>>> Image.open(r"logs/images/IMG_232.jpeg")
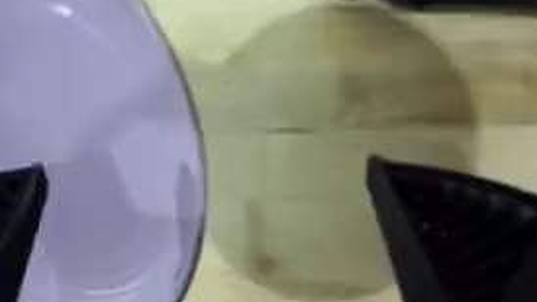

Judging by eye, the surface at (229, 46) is forty-eight centimetres from the camera.
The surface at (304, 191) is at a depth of forty-four centimetres.
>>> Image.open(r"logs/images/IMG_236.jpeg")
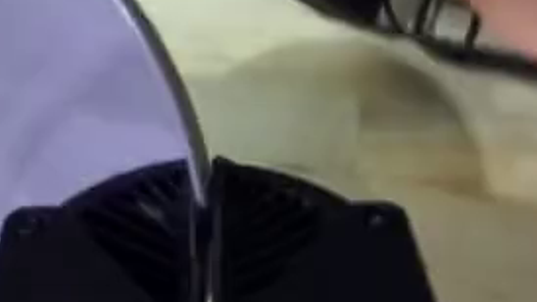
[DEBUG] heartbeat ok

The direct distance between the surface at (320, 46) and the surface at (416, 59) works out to six centimetres.
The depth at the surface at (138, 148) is twenty-two centimetres.
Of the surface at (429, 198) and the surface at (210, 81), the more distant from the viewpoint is the surface at (210, 81).
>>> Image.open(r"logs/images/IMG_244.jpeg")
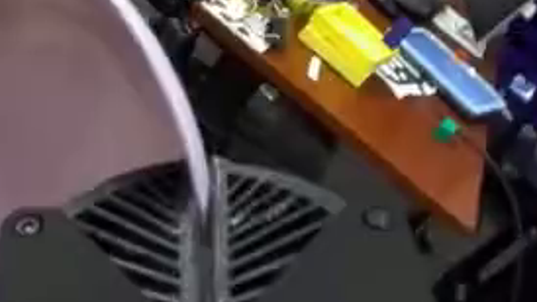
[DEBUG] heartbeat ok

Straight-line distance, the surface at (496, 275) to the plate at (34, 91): two hundred thirty-six centimetres.
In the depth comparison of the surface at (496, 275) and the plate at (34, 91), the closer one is the plate at (34, 91).
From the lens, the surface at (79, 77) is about twenty-two centimetres away.
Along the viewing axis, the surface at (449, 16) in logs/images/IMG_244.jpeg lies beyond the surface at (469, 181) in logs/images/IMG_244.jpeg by seventy-four centimetres.
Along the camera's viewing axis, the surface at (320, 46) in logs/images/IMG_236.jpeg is forty-three centimetres out.
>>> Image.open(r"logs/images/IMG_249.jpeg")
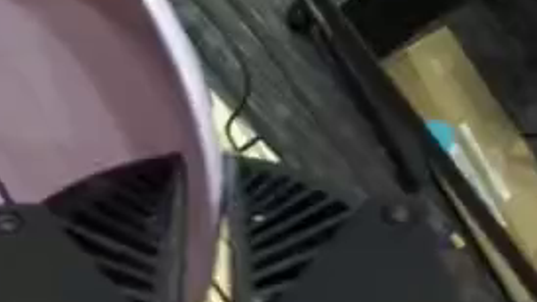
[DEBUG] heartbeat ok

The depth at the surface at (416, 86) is one hundred seventy-two centimetres.
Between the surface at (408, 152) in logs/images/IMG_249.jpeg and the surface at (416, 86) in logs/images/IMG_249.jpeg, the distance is sixteen centimetres.
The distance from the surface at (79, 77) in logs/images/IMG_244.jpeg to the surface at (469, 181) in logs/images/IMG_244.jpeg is one hundred forty centimetres.
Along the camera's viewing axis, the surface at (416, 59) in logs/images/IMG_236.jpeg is forty-one centimetres out.
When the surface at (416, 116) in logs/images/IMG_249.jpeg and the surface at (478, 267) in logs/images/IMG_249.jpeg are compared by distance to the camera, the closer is the surface at (416, 116) in logs/images/IMG_249.jpeg.
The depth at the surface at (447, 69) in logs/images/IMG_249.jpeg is one hundred seventy-seven centimetres.
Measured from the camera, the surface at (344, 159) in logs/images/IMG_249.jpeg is one hundred sixty-two centimetres away.
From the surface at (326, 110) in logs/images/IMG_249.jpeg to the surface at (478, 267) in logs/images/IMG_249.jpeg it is fifty centimetres.
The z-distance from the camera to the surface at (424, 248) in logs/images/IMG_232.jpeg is sixteen centimetres.
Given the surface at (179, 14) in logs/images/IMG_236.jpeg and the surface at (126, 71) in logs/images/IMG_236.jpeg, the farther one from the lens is the surface at (179, 14) in logs/images/IMG_236.jpeg.
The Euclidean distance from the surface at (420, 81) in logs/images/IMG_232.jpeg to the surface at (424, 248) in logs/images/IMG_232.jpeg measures twenty-seven centimetres.
